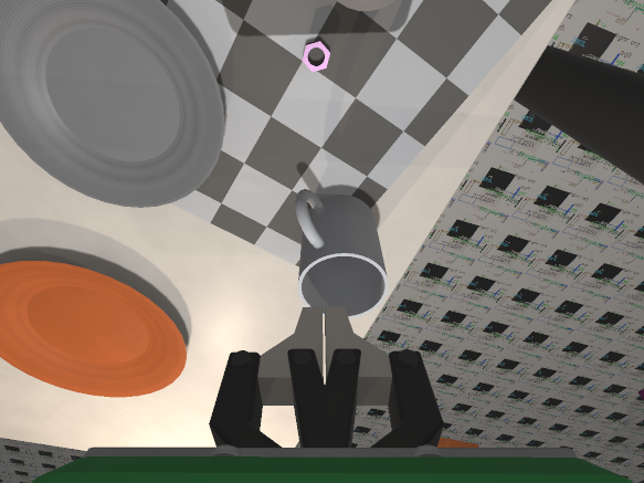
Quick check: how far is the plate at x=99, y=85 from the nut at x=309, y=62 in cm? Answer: Estimated: 17.4cm.
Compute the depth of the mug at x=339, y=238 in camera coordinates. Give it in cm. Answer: Approximately 29.7cm.
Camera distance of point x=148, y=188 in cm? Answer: 33.6cm from the camera.
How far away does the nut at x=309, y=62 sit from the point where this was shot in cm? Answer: About 27.6cm from the camera.
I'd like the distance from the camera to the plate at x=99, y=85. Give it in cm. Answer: The plate at x=99, y=85 sits about 28.9cm away.
